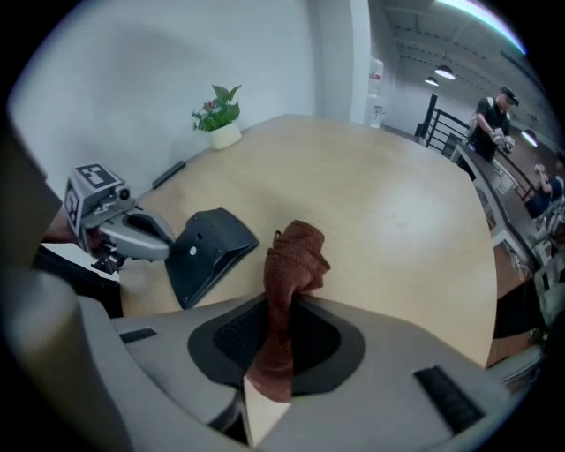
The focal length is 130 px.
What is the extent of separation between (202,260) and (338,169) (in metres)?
0.306

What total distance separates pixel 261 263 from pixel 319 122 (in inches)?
25.21

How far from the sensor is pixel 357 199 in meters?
0.212

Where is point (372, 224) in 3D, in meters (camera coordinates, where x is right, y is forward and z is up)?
(0.137, 0.180, 0.002)

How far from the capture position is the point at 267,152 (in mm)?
364

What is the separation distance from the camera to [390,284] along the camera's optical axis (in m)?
0.128

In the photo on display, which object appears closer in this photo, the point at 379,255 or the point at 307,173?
the point at 379,255

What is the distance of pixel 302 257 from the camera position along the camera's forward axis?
0.098m

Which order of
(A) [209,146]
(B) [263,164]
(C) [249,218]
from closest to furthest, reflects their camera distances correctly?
(C) [249,218]
(B) [263,164]
(A) [209,146]

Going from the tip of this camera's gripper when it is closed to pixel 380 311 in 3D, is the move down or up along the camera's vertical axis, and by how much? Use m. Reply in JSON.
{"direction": "down", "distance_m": 0.043}

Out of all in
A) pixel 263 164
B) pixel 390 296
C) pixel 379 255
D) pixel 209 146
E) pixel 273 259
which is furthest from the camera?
pixel 209 146

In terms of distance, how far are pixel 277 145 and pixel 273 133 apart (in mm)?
132

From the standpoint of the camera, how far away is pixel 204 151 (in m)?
0.490

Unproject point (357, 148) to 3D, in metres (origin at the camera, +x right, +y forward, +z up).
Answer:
(0.214, 0.317, 0.218)

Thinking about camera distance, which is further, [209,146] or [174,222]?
[209,146]

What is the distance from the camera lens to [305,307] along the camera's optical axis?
0.075 metres

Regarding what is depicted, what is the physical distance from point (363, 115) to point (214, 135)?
1537mm

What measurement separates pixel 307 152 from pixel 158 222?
367 millimetres

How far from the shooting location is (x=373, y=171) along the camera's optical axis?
0.824 feet

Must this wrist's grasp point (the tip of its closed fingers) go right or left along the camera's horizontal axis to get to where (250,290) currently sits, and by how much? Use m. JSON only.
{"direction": "left", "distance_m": 0.032}

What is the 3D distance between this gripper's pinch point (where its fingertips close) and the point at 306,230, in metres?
0.056

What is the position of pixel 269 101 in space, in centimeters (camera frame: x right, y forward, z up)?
(-6.8, 60.1, 71.2)

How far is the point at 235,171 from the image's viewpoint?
326mm

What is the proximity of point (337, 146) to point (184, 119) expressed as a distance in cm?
58.9

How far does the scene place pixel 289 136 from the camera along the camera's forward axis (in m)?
0.422

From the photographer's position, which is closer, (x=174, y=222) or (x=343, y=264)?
(x=343, y=264)

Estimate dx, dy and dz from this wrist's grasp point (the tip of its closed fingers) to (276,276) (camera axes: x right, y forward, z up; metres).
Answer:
(0.004, -0.014, 0.016)
